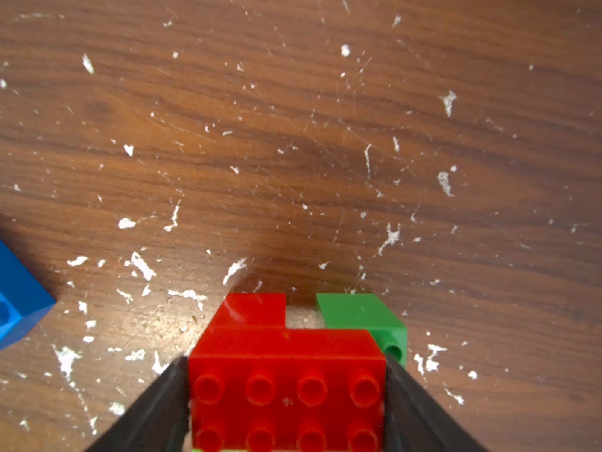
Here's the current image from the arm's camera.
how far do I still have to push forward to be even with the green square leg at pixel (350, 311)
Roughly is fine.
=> ~1in
